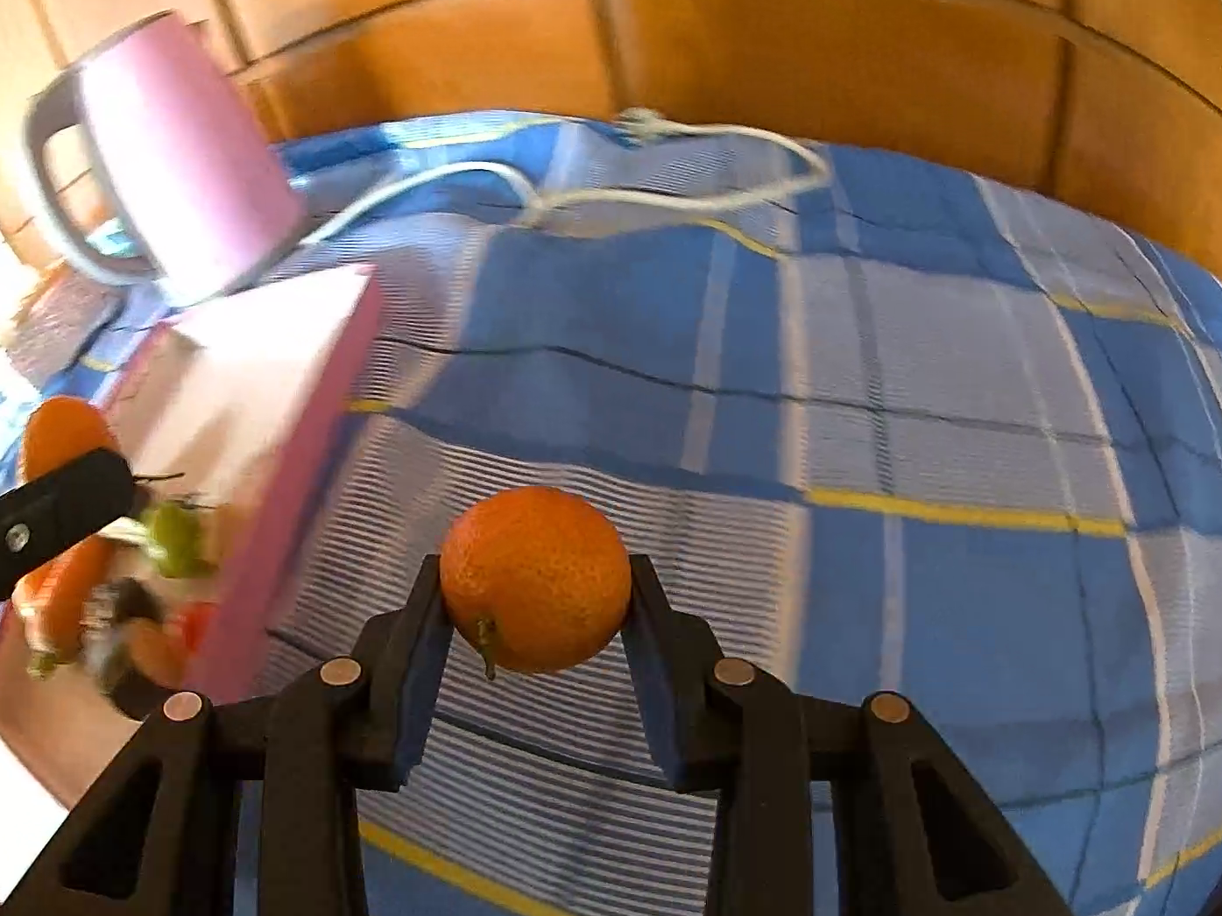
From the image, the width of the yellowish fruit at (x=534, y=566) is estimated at 3.7 centimeters.
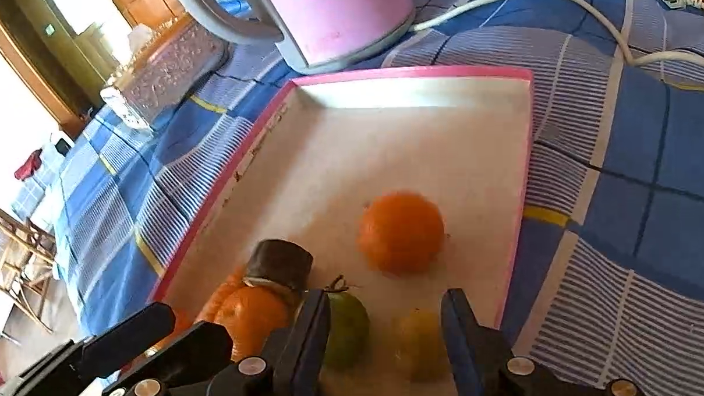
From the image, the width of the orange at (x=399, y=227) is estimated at 3.8 centimeters.
